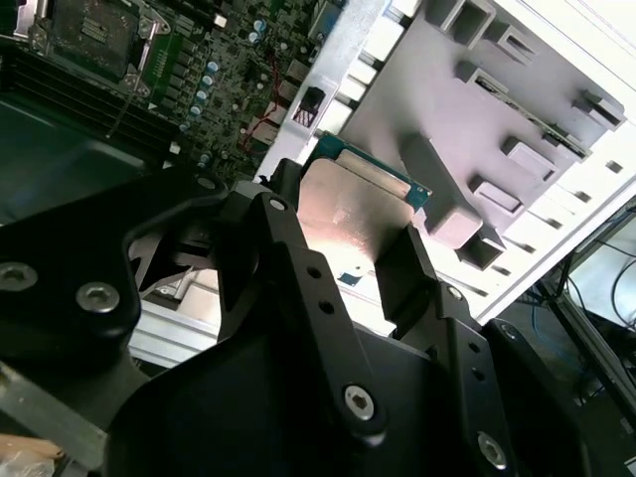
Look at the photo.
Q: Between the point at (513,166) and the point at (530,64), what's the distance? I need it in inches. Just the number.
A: 3.8
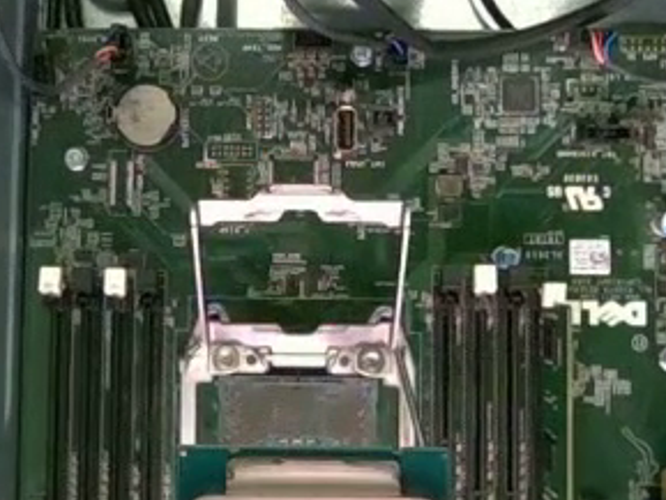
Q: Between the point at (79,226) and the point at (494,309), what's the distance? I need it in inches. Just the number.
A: 5.4
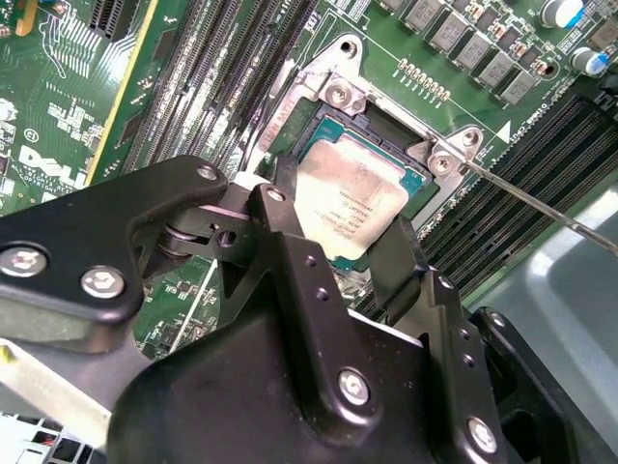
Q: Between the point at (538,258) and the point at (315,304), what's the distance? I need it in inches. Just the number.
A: 5.4
